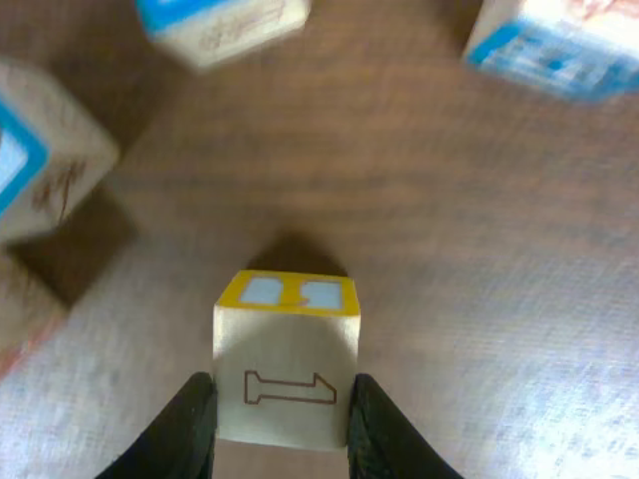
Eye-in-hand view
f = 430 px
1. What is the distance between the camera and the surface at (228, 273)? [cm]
11.7
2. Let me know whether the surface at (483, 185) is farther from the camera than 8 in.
No
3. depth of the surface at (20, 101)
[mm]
83
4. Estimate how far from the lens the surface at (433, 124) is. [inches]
4.3
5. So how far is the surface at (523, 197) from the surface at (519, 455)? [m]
0.071
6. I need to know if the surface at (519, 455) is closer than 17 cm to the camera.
Yes
